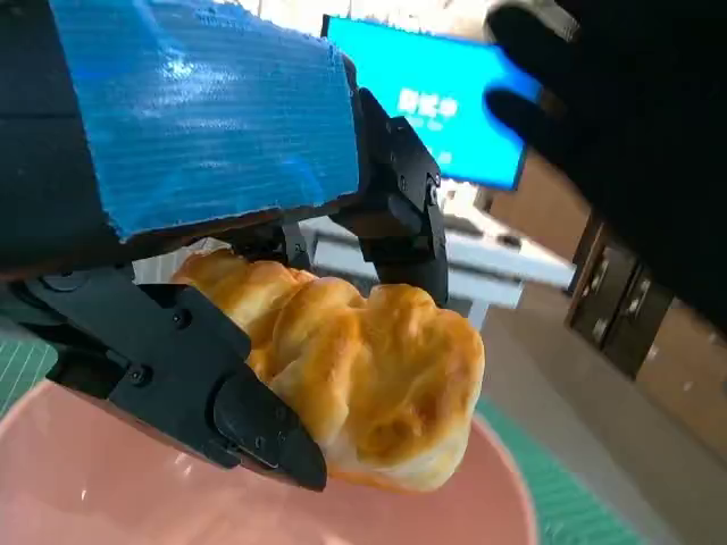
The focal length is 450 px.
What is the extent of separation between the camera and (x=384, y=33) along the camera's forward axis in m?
1.091

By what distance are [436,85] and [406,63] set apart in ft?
0.312

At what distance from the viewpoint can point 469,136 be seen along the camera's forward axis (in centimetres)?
115.4

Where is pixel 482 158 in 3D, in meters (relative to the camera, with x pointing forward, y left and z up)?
(1.166, -0.315, 0.307)

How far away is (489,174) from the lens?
3.862ft

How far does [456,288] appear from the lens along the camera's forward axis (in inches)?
41.94

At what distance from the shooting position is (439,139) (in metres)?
1.154

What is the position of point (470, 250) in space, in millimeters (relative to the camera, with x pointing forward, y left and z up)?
(1046, -255, 59)

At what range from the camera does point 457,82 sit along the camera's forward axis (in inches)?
44.22

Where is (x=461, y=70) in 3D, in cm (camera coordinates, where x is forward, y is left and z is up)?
(111.7, -25.1, 51.5)

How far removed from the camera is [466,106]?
1.136 metres

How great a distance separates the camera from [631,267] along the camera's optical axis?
8.780 ft

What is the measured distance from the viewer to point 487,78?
1121mm
